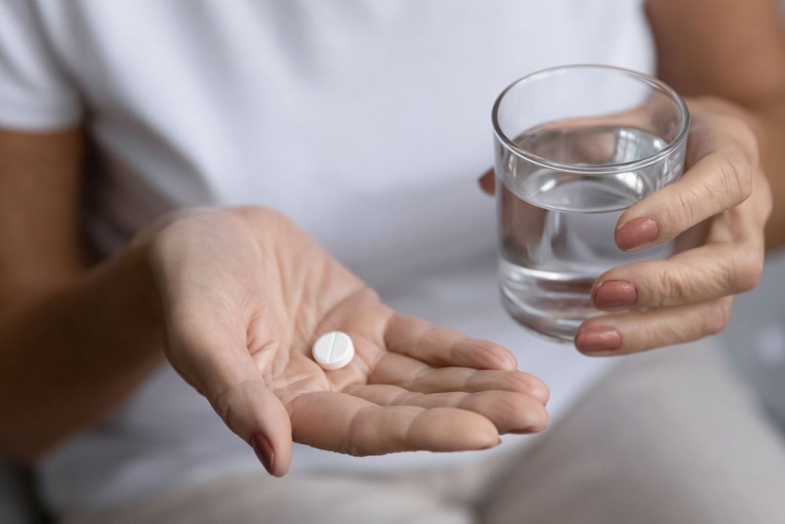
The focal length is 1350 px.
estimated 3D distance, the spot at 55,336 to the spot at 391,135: 16.9 centimeters.
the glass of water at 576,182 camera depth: 46.3 centimeters.
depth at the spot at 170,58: 57.5 centimeters.
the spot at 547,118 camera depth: 51.1 centimeters.
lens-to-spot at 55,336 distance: 57.3 centimeters.
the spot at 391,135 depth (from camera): 60.2 centimeters.
